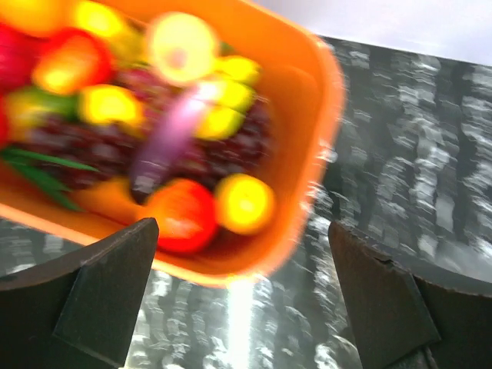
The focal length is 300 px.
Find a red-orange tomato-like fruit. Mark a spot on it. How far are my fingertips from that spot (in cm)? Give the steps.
Where the fingertips would meet: at (243, 226), depth ≈ 14.9 cm
Red-orange tomato-like fruit: at (181, 207), depth ≈ 29.0 cm
Forward = object depth - fingertip depth = 29.0 - 14.9 = 14.1 cm
Right of the fingertips ≈ -6.1 cm
Down from the fingertips ≈ 0.0 cm
Straight-line distance = √(forward² + right² + down²) = √(14.1² + (-6.1)² + 0.0²) = 15.4 cm
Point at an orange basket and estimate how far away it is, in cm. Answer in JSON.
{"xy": [301, 82], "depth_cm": 35.0}
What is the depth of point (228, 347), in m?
0.423
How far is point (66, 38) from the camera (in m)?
0.313
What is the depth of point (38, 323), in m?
0.065
